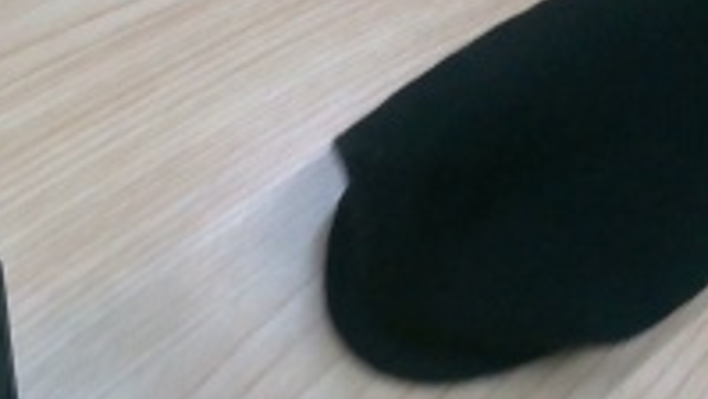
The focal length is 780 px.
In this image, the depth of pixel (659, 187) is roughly nineteen centimetres.
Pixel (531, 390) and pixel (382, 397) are three centimetres apart.
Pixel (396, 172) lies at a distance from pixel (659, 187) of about six centimetres.
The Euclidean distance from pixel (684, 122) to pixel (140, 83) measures thirteen centimetres.
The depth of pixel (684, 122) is twenty centimetres.
